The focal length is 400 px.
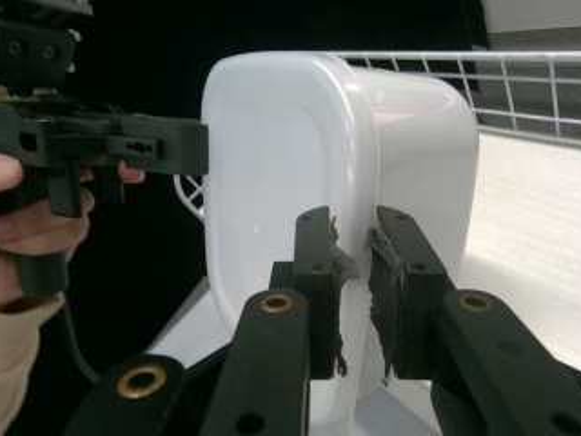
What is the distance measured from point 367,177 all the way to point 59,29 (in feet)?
0.693

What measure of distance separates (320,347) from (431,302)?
0.022m

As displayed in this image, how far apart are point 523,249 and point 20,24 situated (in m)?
0.415

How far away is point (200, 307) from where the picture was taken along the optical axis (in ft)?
1.917

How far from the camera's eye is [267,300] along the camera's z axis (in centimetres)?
7.0

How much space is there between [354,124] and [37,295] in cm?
23.3

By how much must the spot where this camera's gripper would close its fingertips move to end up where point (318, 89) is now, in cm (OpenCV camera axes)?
(-0.9, -4.3, 0.2)

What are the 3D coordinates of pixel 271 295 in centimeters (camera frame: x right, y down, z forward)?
(-0.3, 1.4, 7.1)

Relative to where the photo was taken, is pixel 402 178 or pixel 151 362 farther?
pixel 402 178

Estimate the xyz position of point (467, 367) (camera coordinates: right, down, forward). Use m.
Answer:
(0.026, 0.022, 0.056)

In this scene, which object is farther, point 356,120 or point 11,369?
point 11,369

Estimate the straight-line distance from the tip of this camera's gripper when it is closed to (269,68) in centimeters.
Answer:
7.1

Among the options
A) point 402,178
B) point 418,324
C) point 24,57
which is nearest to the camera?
point 418,324

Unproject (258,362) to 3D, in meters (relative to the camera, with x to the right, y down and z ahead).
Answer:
(-0.004, 0.020, 0.054)

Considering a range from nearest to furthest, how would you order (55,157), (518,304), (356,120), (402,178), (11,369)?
(356,120)
(402,178)
(55,157)
(11,369)
(518,304)

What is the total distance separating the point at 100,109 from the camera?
0.231 m

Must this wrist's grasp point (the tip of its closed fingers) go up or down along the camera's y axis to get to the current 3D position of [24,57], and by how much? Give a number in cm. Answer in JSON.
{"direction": "up", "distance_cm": 8.9}

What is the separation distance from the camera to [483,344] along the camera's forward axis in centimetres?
5.6

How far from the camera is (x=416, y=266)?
0.244 ft

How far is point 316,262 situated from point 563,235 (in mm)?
378

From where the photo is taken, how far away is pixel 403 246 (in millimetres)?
82

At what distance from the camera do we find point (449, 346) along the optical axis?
0.204 ft

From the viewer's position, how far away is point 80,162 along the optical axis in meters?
0.191

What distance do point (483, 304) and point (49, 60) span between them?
0.250 meters

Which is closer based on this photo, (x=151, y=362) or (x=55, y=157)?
(x=151, y=362)

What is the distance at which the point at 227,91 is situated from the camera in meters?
0.175

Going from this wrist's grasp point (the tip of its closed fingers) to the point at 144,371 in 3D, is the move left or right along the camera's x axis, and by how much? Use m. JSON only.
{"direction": "left", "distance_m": 0.038}
